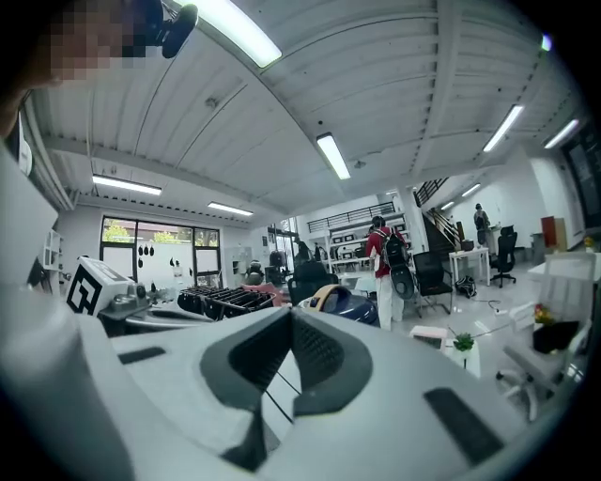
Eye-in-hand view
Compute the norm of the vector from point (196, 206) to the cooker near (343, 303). Close to 13.7 ft.
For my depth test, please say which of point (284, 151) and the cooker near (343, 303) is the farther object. That's point (284, 151).
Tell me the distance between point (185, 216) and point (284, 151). ~11.2 ft
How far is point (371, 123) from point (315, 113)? Straight line: 2.8 ft.
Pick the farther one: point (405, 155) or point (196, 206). Probably point (196, 206).
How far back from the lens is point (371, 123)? It's about 5.0 ft away.
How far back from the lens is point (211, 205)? It's 9.1 ft away.
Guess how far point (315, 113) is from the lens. Maybe 4.6 ft.
